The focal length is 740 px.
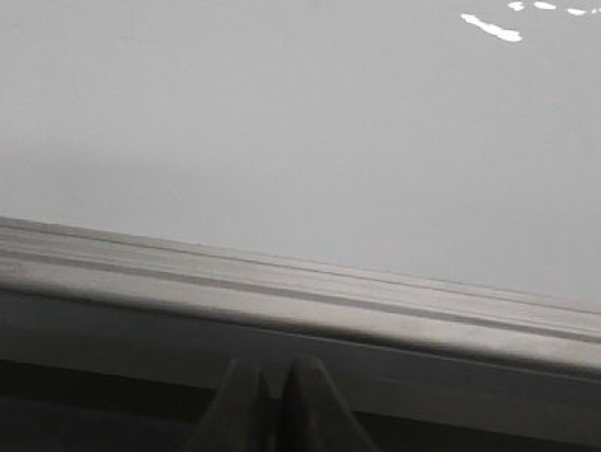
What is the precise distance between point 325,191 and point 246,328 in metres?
0.046

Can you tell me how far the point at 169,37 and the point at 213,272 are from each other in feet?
0.235

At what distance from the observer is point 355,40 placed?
22.2 centimetres

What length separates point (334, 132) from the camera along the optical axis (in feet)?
0.722

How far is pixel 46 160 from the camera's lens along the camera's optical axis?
216 millimetres

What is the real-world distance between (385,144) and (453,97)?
0.025m

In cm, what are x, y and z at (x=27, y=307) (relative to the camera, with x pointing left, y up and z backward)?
(7.8, -2.3, -21.3)

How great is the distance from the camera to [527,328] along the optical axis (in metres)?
0.218

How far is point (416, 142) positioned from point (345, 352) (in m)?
0.065

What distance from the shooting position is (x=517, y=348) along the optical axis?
217 mm

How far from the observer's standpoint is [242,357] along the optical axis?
0.717 ft

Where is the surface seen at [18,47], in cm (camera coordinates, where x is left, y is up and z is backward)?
(8.4, 5.3, -21.8)

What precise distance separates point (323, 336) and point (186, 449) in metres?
0.131

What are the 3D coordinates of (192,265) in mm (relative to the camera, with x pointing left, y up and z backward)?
(32, -11, -217)

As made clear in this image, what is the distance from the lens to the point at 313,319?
0.707 ft

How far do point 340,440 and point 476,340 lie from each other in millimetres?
136

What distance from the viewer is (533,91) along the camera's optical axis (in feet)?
0.729

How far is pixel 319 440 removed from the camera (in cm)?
8.8
